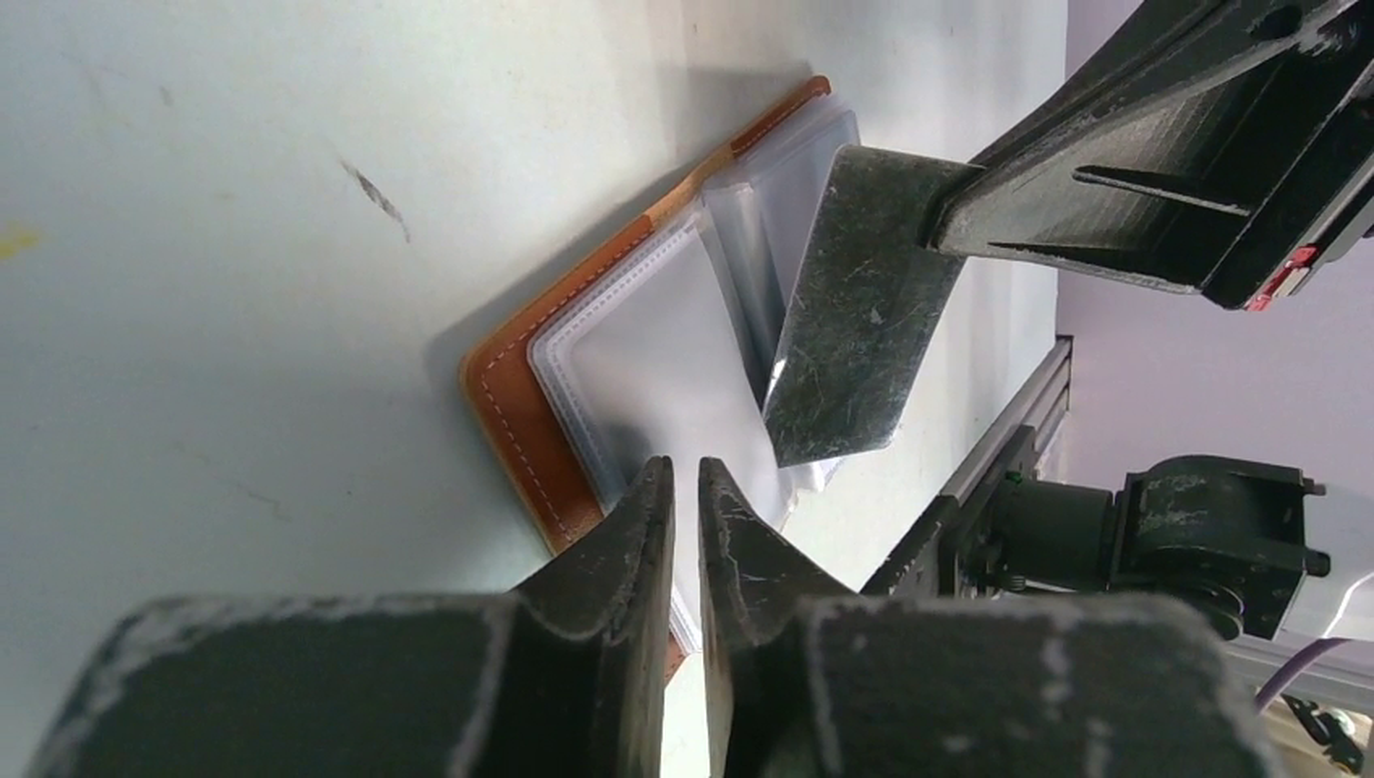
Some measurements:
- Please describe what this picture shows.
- A dark two-fingered gripper is in the foreground above a pale surface, where an open brown holder with clear plastic sleeves lies beneath a flat, dark blade-like part of another black mechanical device.
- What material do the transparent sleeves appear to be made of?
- Clear, flexible plastic
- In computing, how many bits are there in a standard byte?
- Eight bits
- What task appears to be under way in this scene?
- Robotic grippers appear to be handling an open item on the work surface.
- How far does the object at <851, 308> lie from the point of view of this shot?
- 0.177m
